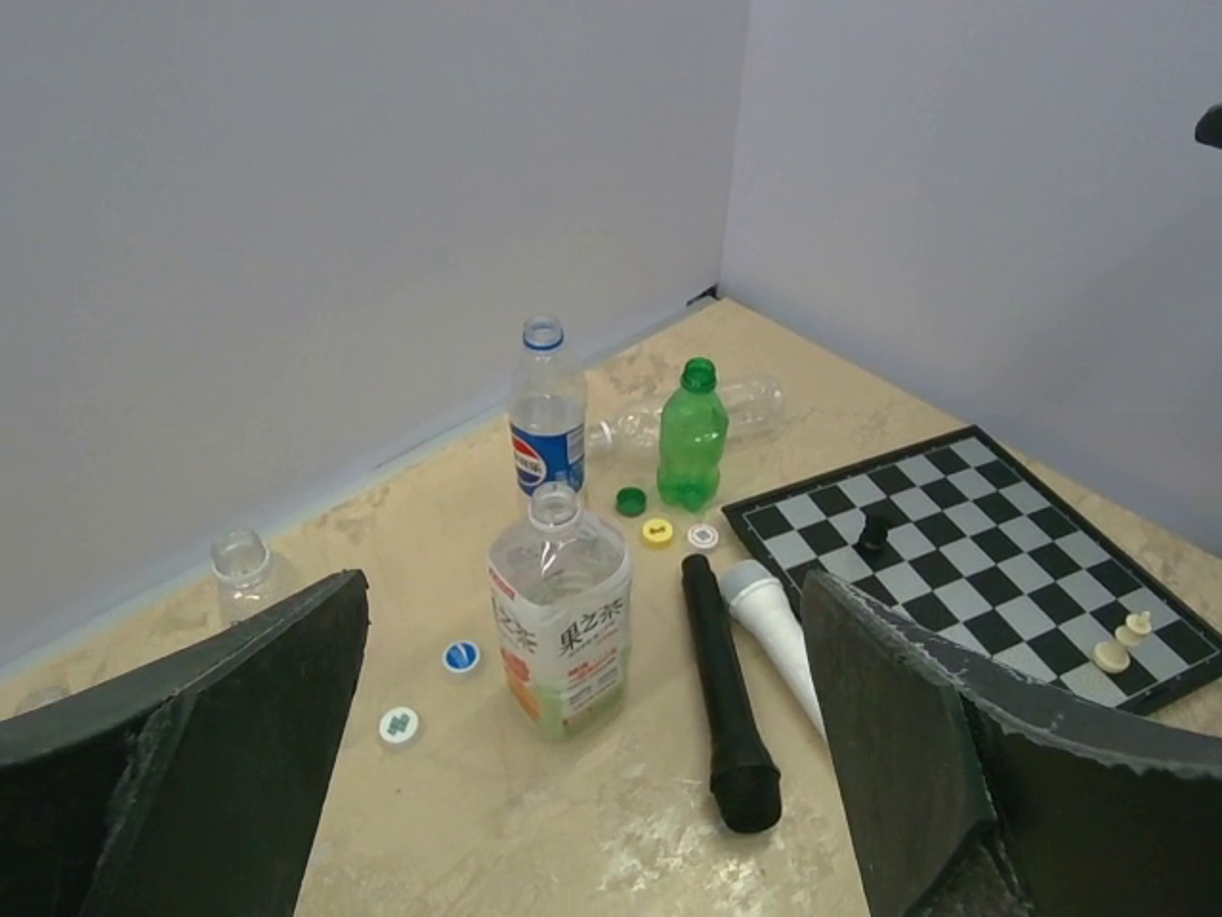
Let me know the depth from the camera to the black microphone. 49.6 centimeters
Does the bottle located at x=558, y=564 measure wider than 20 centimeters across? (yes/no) no
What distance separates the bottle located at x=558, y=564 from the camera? 44.8 centimeters
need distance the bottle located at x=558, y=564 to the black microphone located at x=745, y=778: 19.8 centimeters
